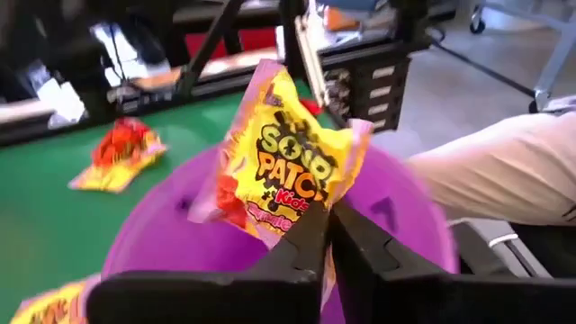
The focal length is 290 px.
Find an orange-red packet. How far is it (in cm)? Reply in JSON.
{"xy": [130, 148], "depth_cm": 40.8}
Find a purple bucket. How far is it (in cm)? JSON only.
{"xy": [163, 243], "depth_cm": 18.6}
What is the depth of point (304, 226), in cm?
8.2
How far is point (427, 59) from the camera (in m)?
2.129
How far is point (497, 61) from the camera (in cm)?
202.5
